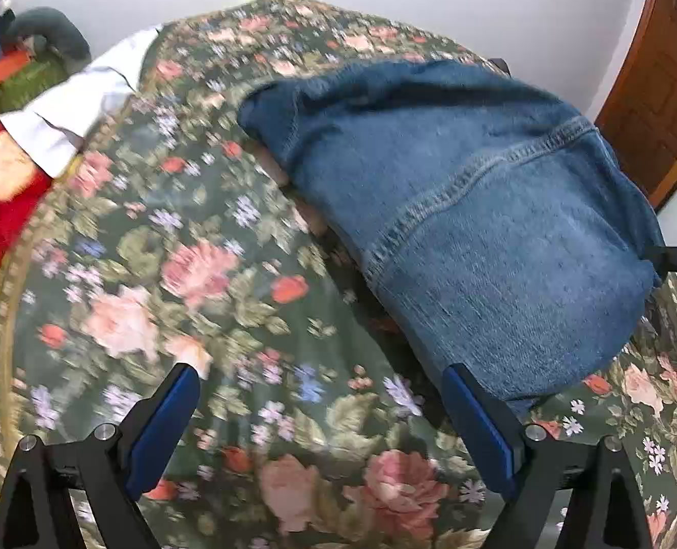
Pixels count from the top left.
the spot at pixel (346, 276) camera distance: 9.4 inches.
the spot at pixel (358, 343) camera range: 8.0 inches.
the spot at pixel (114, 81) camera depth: 14.5 inches.
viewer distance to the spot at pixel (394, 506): 5.2 inches.
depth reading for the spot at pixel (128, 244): 8.4 inches.
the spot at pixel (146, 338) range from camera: 7.3 inches.
